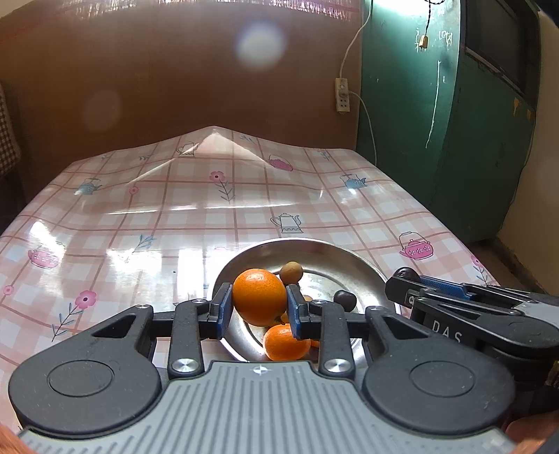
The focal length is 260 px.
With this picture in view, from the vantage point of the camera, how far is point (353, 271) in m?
0.278

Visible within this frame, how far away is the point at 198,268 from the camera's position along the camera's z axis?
28.1 cm

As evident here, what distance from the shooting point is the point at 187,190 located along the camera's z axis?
0.410m

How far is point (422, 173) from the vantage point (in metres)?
0.739

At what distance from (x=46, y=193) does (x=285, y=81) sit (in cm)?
86.2

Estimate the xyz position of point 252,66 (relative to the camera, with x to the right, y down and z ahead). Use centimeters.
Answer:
(-5.2, -58.8, 81.7)

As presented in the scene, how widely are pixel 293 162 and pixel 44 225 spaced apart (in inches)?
18.01

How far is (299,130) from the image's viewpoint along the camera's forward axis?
977mm

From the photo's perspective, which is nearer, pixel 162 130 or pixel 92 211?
pixel 92 211

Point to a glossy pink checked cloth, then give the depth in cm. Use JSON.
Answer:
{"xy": [175, 217], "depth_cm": 36.3}

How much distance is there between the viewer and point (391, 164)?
0.878m

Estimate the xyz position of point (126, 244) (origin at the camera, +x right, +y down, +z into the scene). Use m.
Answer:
(-0.181, 0.022, 0.303)

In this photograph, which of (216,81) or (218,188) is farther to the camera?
(216,81)

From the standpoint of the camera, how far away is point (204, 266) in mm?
282

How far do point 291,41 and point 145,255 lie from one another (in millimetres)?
932

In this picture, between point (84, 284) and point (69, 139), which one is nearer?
point (84, 284)

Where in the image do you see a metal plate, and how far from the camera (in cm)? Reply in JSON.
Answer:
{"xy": [304, 242], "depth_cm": 29.3}

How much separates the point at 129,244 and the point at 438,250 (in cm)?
43.3

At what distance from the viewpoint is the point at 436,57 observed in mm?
536
